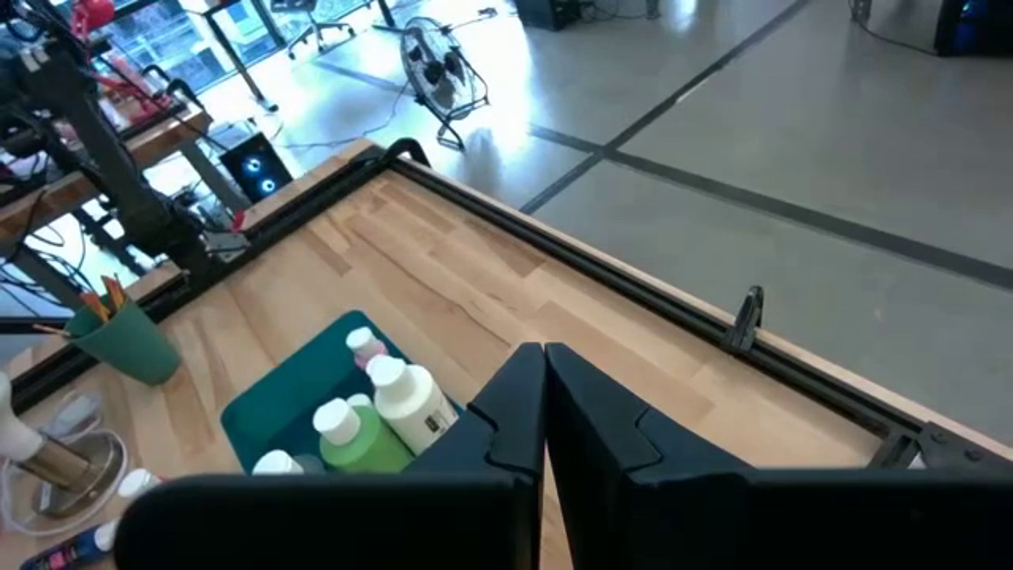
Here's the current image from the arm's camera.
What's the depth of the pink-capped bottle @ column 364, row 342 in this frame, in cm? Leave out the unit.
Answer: 51.1
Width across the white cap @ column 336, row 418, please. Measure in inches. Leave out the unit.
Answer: 1.3
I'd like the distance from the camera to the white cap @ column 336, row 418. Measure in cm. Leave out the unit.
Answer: 37.2
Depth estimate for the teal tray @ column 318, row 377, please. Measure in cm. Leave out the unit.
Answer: 60.1
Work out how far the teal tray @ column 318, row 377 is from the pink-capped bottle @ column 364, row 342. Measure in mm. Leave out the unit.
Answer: 130
